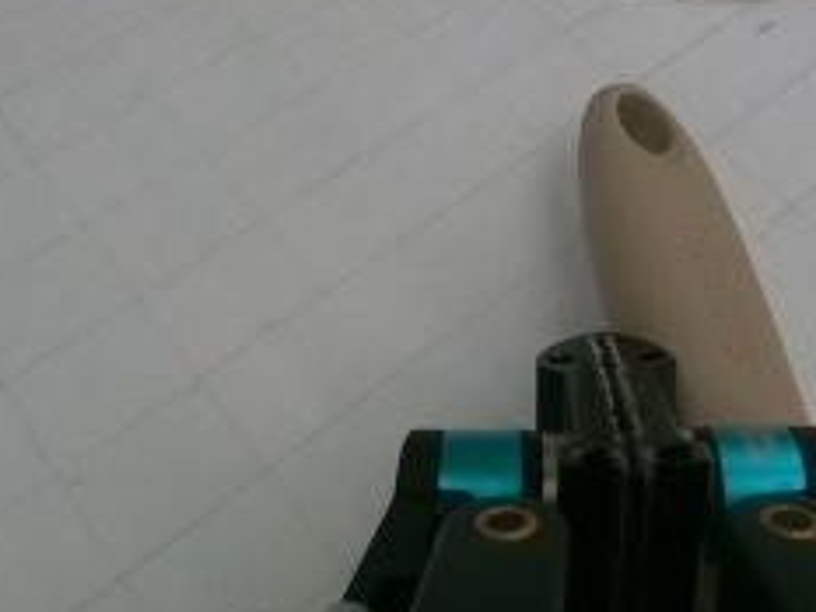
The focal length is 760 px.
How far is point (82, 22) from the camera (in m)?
0.153
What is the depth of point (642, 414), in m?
0.077
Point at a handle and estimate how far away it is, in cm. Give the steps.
Pixel: (674, 271)
Endpoints: (602, 296), (740, 243)
Size in pixels = sqrt((740 - 602)^2 + (296 - 243)^2) = 148 px
Real size ≈ 1.8 cm
Distance from the camera = focal length * real size / size in pixels = 760 * 1.8 / 148 = 9.2 cm
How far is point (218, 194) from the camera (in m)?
0.133
